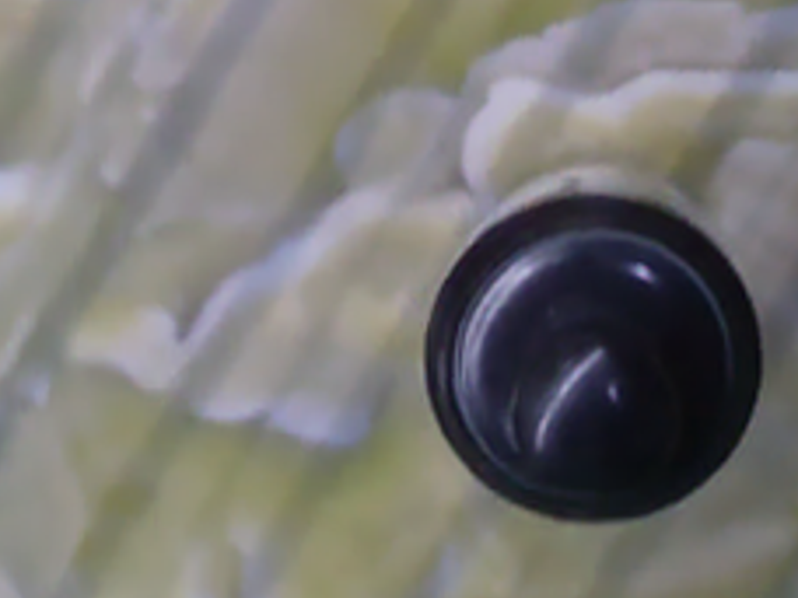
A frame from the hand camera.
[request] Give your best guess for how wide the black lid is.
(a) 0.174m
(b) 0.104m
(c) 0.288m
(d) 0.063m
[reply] d
